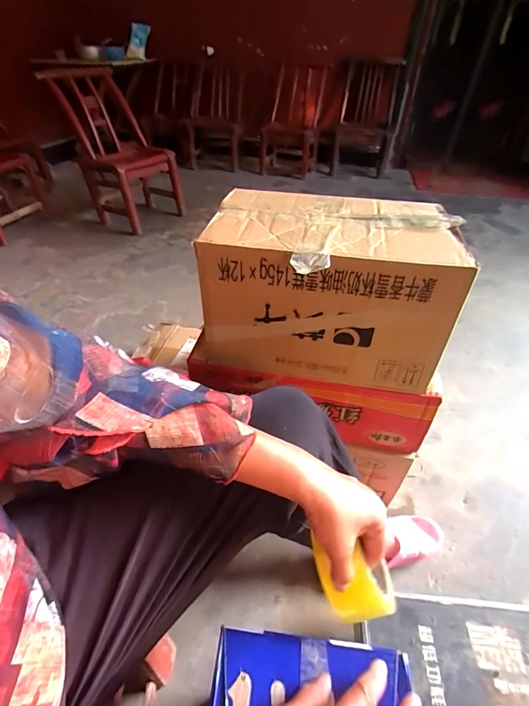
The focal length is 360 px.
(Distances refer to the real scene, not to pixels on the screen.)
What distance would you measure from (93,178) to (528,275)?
6.343ft

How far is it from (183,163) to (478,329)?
7.271 ft

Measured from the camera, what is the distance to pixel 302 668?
32.6cm

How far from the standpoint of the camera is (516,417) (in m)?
0.922

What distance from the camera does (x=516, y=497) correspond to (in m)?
0.749

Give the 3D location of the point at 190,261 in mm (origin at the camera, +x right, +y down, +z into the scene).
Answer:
(-316, -389, 1540)

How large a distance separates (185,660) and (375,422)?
472mm

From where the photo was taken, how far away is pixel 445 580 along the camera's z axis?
2.137ft

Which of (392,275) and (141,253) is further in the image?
(141,253)

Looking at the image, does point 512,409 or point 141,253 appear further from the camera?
point 141,253

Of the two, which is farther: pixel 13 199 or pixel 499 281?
pixel 13 199

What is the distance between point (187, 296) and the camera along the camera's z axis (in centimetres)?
133.5

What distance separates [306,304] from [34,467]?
0.335 meters

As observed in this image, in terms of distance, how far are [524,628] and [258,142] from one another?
2.823 m

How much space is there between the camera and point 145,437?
11.23 inches

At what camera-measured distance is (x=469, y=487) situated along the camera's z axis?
771 millimetres

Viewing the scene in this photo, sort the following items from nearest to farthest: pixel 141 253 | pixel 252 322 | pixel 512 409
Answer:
pixel 252 322 → pixel 512 409 → pixel 141 253

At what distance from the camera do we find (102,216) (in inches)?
70.96

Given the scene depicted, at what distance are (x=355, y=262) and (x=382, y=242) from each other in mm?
57

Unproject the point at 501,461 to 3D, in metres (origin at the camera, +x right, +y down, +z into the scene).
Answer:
(0.528, 0.243, 0.809)

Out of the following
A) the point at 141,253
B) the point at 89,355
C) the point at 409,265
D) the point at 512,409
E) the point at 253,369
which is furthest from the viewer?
the point at 141,253

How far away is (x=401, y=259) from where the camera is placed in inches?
16.29

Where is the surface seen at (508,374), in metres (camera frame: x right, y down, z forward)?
(0.705, 0.063, 1.049)
